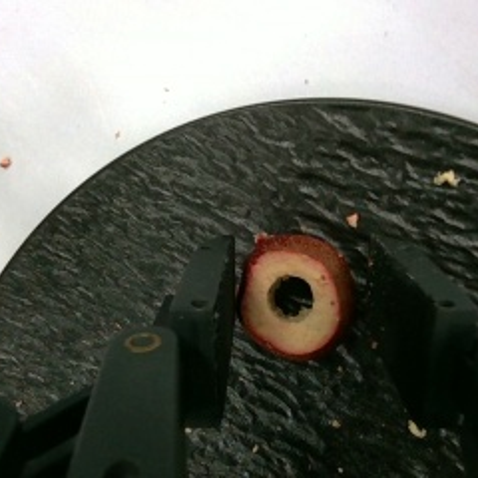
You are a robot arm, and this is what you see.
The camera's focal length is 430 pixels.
Can you estimate how wide the red cored slice actually is?
About 22 millimeters
